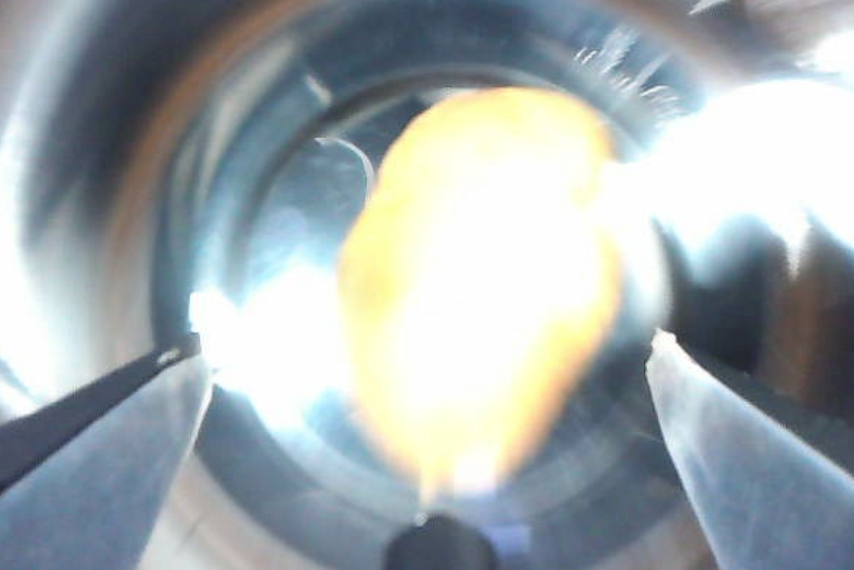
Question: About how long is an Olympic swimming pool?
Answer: 50 metres

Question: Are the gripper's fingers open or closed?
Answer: The gripper's fingers are open.

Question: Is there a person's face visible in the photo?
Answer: No, there is no person's face visible.

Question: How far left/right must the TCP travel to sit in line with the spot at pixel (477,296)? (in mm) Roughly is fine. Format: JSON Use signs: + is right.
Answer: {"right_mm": 9}

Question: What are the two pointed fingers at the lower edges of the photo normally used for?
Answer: They are used for gripping and picking things up.

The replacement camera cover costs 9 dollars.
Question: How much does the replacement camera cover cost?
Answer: 9 dollars

